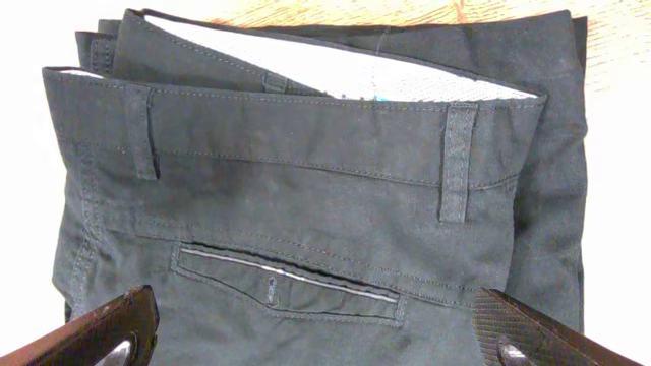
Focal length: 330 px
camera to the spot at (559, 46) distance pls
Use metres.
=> 0.160 metres
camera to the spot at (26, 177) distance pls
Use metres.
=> 0.268 metres
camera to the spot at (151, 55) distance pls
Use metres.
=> 0.194 metres
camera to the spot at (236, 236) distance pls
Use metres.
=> 0.193 metres
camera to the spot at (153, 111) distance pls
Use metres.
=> 0.182 metres
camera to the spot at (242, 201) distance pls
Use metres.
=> 0.190 metres
